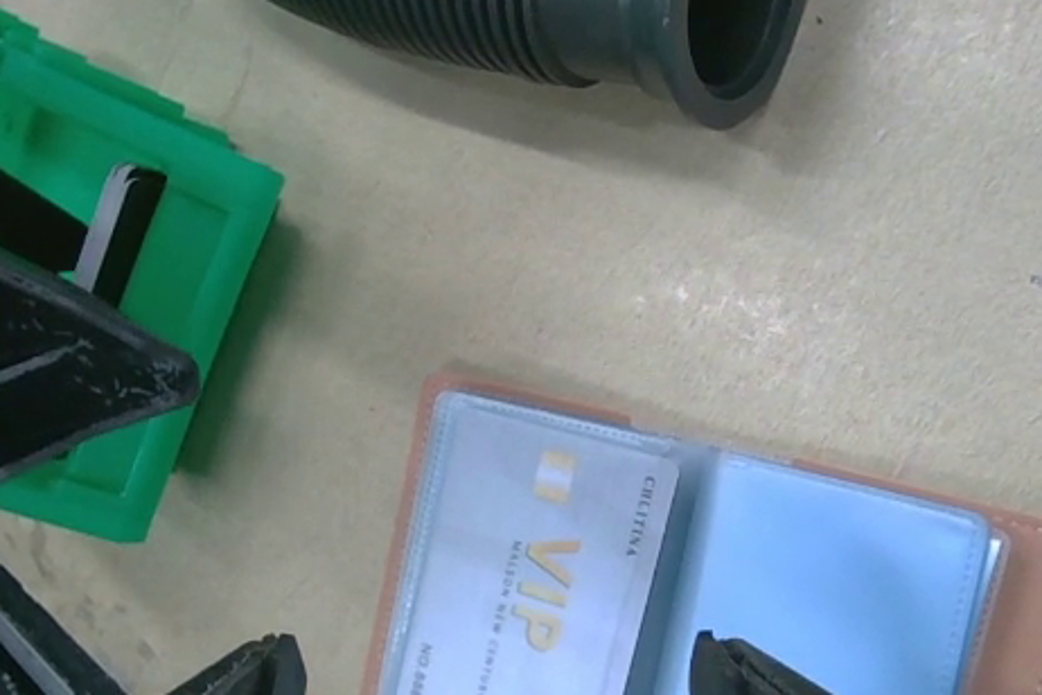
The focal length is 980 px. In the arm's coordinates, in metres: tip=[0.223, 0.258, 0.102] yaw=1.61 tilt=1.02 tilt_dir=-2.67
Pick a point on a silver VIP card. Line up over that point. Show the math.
Silver VIP card: pixel (535, 540)
Where the gripper would land: (694, 589)
Offset right in the picture ≈ -0.036 m
Offset up in the picture ≈ 0.009 m
Picture right, in the arm's axes = (cos(yaw), sin(yaw)) = (cos(1.61), sin(1.61)) = (-0.039, 0.999)
Picture up, in the arm's axes = (-sin(yaw), cos(yaw)) = (-0.999, -0.039)
Move = offset right × picture right + offset up × picture up = -0.036 × (-0.039, 0.999) + 0.009 × (-0.999, -0.039) = (-0.008, -0.036) m
New position = tip + move = (0.223, 0.258) + (-0.008, -0.036) = (0.215, 0.222) m
Distance to move = √((-0.008)² + (-0.036)²) = 0.037 m
Lined up to begin with (within 0.02 m)? 0.037 ≥ 0.02, so no
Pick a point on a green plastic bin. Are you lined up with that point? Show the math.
Green plastic bin: pixel (43, 93)
Where the gripper would land: (694, 589)
Offset right in the picture ≈ -0.149 m
Offset up in the picture ≈ 0.123 m
Picture right, in the arm's axes = (cos(yaw), sin(yaw)) = (cos(1.61), sin(1.61)) = (-0.039, 0.999)
Picture up, in the arm's axes = (-sin(yaw), cos(yaw)) = (-0.999, -0.039)
Move = offset right × picture right + offset up × picture up = -0.149 × (-0.039, 0.999) + 0.123 × (-0.999, -0.039) = (-0.117, -0.154) m
New position = tip + move = (0.223, 0.258) + (-0.117, -0.154) = (0.106, 0.104) m
Distance to move = √((-0.117)² + (-0.154)²) = 0.193 m
Lined up (within 0.02 m)? 0.193 ≥ 0.02, so no
